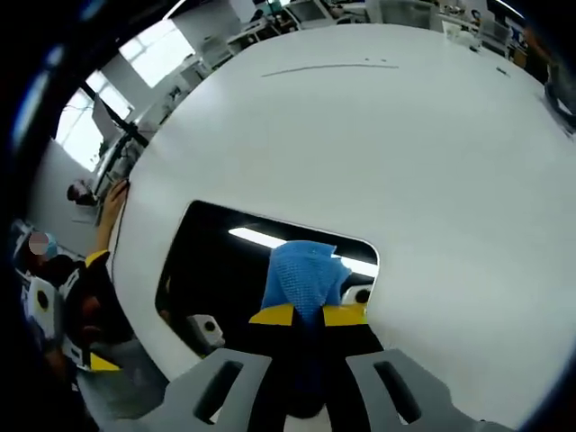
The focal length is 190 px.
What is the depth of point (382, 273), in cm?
12.6
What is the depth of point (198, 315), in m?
0.153
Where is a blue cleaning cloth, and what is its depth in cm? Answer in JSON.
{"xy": [307, 278], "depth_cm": 10.5}
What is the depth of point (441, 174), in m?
0.136
